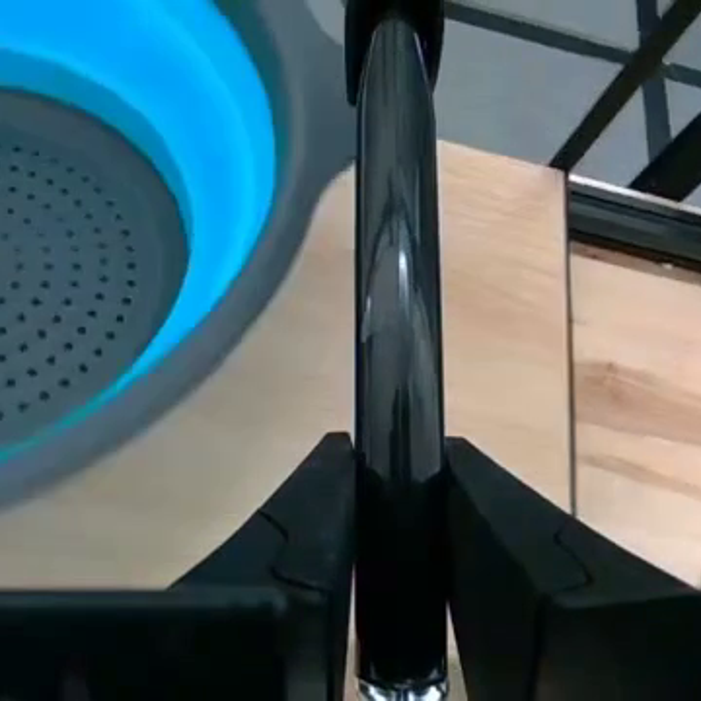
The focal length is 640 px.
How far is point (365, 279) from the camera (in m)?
0.101
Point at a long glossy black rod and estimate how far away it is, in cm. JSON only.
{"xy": [402, 596], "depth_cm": 8.7}
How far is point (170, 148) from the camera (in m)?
0.206
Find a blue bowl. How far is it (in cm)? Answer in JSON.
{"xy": [207, 76], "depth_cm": 18.9}
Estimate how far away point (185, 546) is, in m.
0.184
